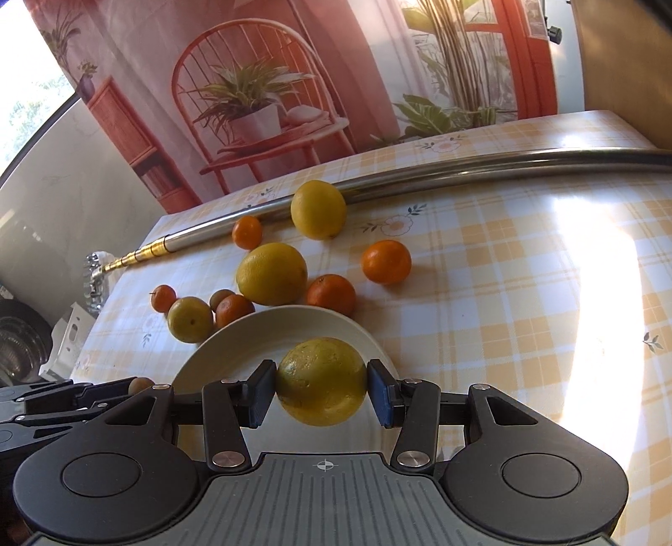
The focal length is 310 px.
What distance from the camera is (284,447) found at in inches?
7.47

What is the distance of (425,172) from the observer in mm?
286

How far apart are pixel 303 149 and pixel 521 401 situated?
0.742 meters

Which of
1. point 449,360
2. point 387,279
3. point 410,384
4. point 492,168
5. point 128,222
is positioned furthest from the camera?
point 128,222

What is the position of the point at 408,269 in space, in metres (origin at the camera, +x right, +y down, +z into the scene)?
(0.065, -0.018, 0.231)

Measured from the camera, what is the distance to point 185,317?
0.272m

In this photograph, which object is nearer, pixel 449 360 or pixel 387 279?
pixel 449 360

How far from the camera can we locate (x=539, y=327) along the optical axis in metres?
0.170

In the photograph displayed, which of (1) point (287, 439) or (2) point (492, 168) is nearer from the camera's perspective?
(1) point (287, 439)

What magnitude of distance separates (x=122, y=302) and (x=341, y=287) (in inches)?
15.89

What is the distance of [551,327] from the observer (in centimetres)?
16.5

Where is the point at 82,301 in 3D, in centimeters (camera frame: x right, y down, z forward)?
(-112.2, 3.9, 115.4)

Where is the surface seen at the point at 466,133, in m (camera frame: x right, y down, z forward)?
(0.198, -0.218, 0.357)

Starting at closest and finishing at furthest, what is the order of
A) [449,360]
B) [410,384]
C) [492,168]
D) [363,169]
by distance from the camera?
[410,384], [449,360], [492,168], [363,169]

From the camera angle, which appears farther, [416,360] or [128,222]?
[128,222]

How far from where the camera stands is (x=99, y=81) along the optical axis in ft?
1.936

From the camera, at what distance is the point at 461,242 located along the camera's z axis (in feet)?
0.798

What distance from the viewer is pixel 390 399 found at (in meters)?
0.097

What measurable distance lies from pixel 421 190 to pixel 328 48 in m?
0.471

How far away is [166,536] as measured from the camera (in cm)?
3.4

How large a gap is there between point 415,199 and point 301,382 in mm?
245

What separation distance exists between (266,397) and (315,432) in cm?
9.0

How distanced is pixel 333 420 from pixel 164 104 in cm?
89.9
